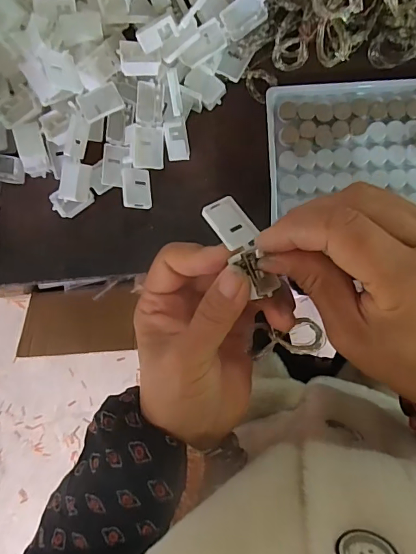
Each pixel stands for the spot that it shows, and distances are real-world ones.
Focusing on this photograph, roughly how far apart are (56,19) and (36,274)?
163mm

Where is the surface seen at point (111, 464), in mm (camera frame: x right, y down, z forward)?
(-55, 107, 246)

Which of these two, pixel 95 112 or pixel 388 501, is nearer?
pixel 388 501

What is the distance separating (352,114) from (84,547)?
315 mm

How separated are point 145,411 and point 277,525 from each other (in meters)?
0.090

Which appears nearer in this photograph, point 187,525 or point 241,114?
point 187,525

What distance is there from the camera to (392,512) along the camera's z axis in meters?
0.189

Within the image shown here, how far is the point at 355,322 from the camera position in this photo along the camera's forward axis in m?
0.198

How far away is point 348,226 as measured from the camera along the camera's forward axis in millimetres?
175

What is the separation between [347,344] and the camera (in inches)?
7.99

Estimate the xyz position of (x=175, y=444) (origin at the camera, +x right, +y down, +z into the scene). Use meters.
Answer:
(-0.018, 0.093, 0.240)

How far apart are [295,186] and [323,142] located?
0.111 feet

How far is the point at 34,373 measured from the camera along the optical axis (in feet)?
3.487

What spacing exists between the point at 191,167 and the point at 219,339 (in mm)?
132

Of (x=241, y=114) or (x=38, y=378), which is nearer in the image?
(x=241, y=114)

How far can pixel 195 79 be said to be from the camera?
285 millimetres

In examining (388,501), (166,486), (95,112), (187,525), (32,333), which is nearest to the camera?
(388,501)

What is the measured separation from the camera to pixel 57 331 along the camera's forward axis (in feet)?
2.642

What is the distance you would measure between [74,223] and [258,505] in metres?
0.210

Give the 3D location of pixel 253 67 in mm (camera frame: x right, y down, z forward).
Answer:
(30, -140, 286)

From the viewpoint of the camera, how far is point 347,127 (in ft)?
0.912

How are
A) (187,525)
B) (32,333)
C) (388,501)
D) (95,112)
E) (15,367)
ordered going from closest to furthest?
(388,501) → (187,525) → (95,112) → (32,333) → (15,367)

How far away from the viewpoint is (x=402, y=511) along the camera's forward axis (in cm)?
18.9
